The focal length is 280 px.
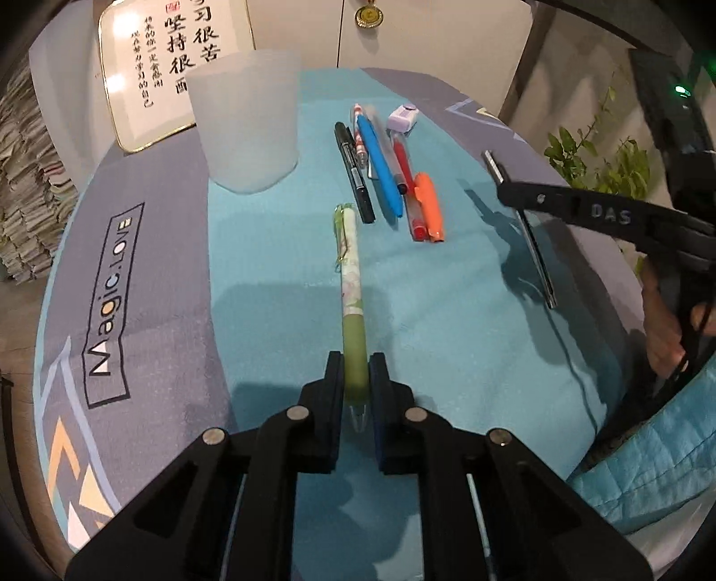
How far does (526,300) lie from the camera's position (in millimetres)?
157

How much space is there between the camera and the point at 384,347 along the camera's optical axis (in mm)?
133

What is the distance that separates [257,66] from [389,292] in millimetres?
151

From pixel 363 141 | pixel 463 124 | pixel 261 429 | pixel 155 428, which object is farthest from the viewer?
pixel 463 124

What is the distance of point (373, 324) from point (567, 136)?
1.822ft

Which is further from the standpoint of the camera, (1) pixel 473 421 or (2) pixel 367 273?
(2) pixel 367 273

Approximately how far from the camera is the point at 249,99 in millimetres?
122

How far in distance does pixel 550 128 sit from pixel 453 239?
0.829 meters

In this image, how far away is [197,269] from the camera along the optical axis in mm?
145

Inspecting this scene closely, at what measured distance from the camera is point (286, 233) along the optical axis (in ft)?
0.540

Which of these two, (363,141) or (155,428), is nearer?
(155,428)

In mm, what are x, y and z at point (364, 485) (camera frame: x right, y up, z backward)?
(2, -85, -98)

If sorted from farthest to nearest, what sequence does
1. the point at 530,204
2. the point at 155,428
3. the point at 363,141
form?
1. the point at 363,141
2. the point at 530,204
3. the point at 155,428

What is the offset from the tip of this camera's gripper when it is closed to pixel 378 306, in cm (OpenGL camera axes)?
(1.0, 2.7, -1.4)

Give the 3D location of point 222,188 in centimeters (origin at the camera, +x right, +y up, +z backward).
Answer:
(-10.6, 8.1, -18.4)

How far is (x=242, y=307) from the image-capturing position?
13.5 centimetres

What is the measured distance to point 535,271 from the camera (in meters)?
0.172

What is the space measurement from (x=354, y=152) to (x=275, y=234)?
10.2cm

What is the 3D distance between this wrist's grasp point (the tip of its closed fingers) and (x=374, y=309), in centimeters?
3.0

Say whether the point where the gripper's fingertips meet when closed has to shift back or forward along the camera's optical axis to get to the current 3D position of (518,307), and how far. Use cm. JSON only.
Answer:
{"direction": "forward", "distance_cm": 2.3}

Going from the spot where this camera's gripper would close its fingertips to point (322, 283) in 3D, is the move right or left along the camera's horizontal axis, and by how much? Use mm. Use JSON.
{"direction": "left", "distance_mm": 20}

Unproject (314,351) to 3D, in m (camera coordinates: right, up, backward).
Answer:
(-0.021, -0.029, -0.128)

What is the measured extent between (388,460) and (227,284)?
0.123 m

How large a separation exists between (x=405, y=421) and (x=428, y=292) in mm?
90

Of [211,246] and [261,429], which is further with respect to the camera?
[211,246]

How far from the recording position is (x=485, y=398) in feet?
0.405

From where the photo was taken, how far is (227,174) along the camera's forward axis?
16.8 cm
